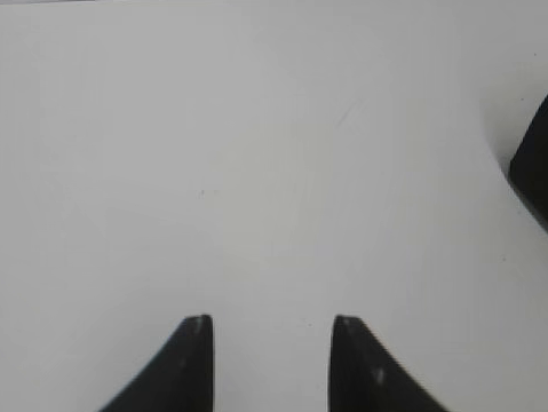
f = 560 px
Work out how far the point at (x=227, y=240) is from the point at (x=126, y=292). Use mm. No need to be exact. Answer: ~86 millimeters
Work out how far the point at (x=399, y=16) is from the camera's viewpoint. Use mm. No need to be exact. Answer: The camera is 668 millimeters from the point at (x=399, y=16).
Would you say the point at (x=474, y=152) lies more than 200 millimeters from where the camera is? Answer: yes
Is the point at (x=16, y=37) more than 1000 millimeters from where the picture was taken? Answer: no
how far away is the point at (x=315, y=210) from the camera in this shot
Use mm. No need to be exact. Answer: Close to 462 millimeters.
